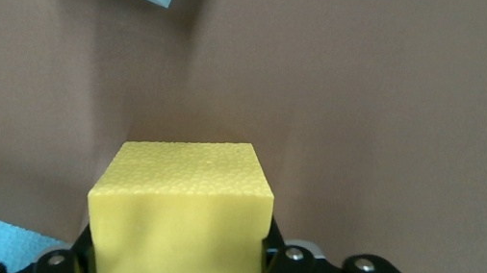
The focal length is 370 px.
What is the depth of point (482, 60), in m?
0.18
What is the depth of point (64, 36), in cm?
17.1
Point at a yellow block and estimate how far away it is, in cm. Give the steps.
Position in the image: (180, 210)
Opposite edges: (90, 227), (269, 227)
Size in the image = 269 - 90 = 179 px
Real size ≈ 5.8 cm
Depth = focal length × real size / size in the image = 370 × 5.8 / 179 = 12.0 cm
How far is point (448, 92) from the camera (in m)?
0.18
